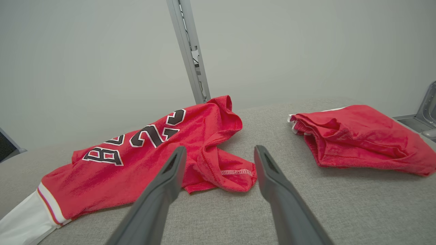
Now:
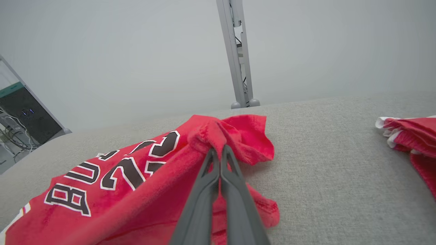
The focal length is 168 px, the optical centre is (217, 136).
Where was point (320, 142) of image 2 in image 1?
[251, 135]
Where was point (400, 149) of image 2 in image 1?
[300, 134]
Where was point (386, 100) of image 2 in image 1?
[301, 104]
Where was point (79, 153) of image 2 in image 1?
[48, 163]
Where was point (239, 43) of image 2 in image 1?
[197, 63]
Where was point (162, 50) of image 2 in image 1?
[127, 69]
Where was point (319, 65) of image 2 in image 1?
[262, 81]
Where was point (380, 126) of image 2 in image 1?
[289, 120]
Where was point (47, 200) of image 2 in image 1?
moved
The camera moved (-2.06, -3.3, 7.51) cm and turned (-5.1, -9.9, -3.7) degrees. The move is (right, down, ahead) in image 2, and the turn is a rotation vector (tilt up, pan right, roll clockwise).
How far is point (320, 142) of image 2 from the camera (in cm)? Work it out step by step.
Same point in image 1: (251, 135)
Lens distortion: small
With the camera's turn undone = (251, 135) rotated by (5.1, 9.9, 3.7) degrees = (283, 123)
Shift in x = 283 - 320 = -37 px
Pixels from centre = 283 - 217 = 66 px
Depth = (focal length * move right - pixels from centre * move ahead) / shift = (168 * (-2.06) - 66 * 7.51) / (-37) = (-346.08 - 495.66) / (-37) = -841.74 / (-37) = 22.7 cm
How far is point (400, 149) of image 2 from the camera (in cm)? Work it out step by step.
Same point in image 1: (300, 134)
Lens distortion: too large to triangulate
Depth by eye ~ 18.4 cm
